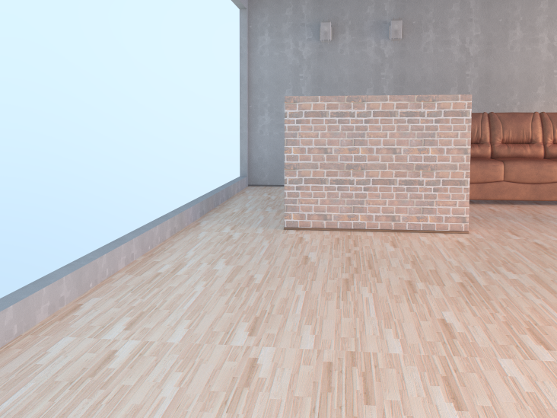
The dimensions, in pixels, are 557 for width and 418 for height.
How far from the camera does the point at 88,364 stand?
2.38 metres

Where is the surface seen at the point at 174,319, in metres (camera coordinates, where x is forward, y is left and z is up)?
(2.94, 0.45, -0.48)

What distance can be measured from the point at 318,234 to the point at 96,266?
6.94ft

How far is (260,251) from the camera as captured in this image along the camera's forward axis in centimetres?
449

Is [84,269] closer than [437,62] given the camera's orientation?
Yes

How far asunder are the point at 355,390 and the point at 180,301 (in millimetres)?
1252

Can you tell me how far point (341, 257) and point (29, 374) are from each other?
2.40 meters

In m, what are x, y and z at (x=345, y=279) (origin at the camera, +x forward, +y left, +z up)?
(3.71, -0.36, -0.38)

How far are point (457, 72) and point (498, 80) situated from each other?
0.51 m

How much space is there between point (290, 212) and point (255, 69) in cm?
399

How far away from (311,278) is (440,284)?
2.22ft

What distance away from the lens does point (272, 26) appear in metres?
8.79

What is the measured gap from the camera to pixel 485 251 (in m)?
4.56

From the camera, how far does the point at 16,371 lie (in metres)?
2.30

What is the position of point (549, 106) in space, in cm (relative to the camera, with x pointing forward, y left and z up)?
(860, -338, 128)

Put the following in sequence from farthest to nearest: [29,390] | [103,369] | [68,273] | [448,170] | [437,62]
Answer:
[437,62] > [448,170] > [68,273] > [103,369] > [29,390]

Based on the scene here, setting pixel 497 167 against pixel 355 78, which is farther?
pixel 355 78

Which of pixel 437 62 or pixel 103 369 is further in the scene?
pixel 437 62

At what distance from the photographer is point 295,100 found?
5270 millimetres

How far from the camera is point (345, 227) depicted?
17.6 feet

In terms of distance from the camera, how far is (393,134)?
5.23 metres

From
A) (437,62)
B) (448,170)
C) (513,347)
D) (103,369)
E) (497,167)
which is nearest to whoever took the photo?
(103,369)

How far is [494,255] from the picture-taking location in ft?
14.5
